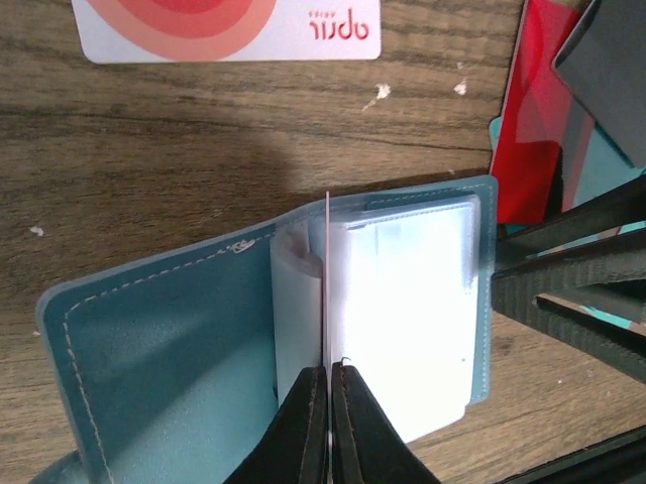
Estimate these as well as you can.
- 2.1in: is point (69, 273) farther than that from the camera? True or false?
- true
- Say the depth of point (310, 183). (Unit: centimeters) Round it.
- It's roughly 13cm from the lens.
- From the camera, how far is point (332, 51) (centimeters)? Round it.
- I'd say 12cm.
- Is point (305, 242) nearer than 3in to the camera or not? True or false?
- false
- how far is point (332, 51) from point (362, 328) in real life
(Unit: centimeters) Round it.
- Looks like 9cm.
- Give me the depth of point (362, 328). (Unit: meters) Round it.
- Maybe 0.13m.
